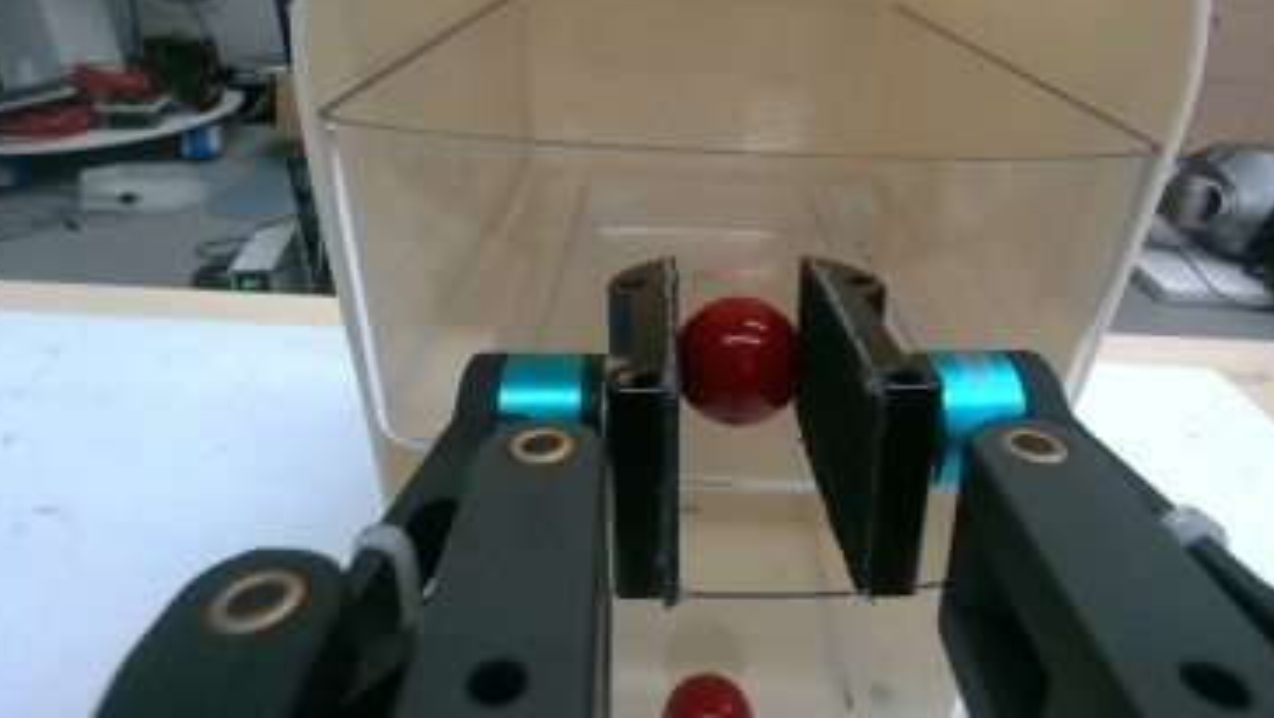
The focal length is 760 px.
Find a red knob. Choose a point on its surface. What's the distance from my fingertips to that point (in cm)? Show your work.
Where the fingertips would meet: pixel (720, 341), depth ≈ 11.2 cm
Red knob: pixel (733, 355), depth ≈ 9.2 cm
Forward = object depth − fingertip depth = 9.2 − 11.2 = -2.0 cm
Right of the fingertips ≈ 0.0 cm
Down from the fingertips ≈ 0.1 cm
Distance = √(forward² + right² + down²) = √((-2.0)² + 0.0² + 0.1²) = 2.0 cm
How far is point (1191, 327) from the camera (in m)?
1.65
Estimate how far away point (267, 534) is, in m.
0.24
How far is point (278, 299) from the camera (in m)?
0.38
